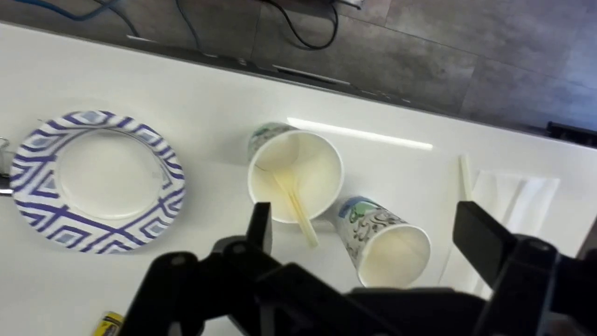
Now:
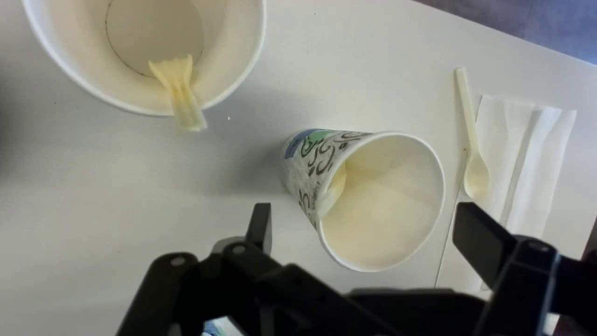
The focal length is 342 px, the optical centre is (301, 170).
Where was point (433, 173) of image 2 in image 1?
[425, 245]
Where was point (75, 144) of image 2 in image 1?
[222, 204]
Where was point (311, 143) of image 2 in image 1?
[356, 214]
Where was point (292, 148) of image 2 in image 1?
[344, 211]
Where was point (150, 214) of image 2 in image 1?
hidden
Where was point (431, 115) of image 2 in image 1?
[439, 185]
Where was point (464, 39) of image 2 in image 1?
[467, 136]
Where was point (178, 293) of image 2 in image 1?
on the gripper
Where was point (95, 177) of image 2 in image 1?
[230, 222]
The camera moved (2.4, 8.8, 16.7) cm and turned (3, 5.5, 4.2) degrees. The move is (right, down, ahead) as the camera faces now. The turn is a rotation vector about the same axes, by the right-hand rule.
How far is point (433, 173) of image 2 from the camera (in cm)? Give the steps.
Same point in image 1: (425, 245)
Lens distortion: small
Corrected for the turn = (425, 245) rotated by (-3, -5.5, -4.2) degrees = (396, 253)
Disparity in y = 253 - 173 = 80 px
Pixels from centre = 253 - 170 = 83 px
Depth = (focal length · move down - pixels from centre · move ahead) / disparity = (342 · 8.8 - 83 · 16.7) / 80 = (3009.6 - 1386.1) / 80 = 1623.5 / 80 = 20.3 cm
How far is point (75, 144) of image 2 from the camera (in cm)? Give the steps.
Same point in image 1: (222, 204)
Lens distortion: small
Corrected for the turn = (222, 204) rotated by (-3, -5.5, -4.2) degrees = (189, 231)
Disparity in x = 189 - 75 = 114 px
Pixels from centre = 189 - 301 = -112 px
Depth = (focal length · move right - pixels from centre · move ahead) / disparity = (342 · 2.4 - (-112) · 16.7) / 114 = (820.8 - (-1870.4)) / 114 = 2691.2 / 114 = 23.6 cm
